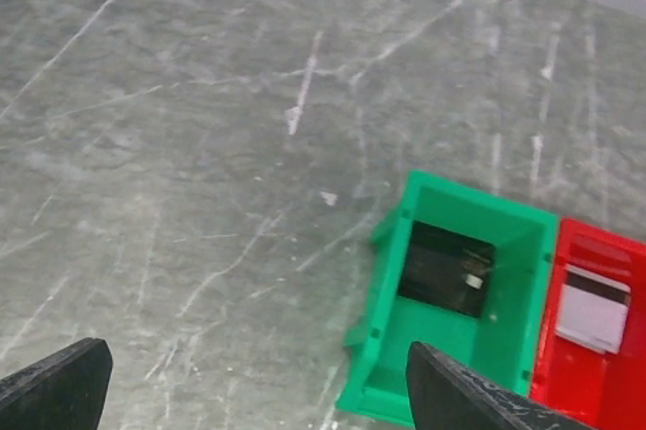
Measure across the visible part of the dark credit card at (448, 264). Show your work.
Real span ≈ 6.5 cm
Edge pixels: (436, 306), (457, 234)
Apparent span = sqrt((457 - 436)^2 + (306 - 234)^2) = 75 px
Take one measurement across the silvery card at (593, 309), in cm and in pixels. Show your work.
Real span ≈ 6.2 cm
Edge pixels: (581, 345), (604, 278)
Apparent span = sqrt((604 - 581)^2 + (345 - 278)^2) = 71 px
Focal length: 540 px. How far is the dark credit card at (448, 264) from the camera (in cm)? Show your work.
Depth = focal length * real span / apparent span = 540 * 6.5 / 75 = 46.8 cm
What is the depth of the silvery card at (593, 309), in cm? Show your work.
Depth = focal length * real span / apparent span = 540 * 6.2 / 71 = 47.2 cm
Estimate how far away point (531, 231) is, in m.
0.42
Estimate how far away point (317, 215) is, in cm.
46.3
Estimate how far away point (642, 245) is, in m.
0.41
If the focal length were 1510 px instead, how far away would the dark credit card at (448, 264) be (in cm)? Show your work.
Depth = focal length * real span / apparent span = 1510 * 6.5 / 75 = 130.9 cm
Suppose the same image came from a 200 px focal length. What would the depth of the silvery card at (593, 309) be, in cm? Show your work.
Depth = focal length * real span / apparent span = 200 * 6.2 / 71 = 17.5 cm
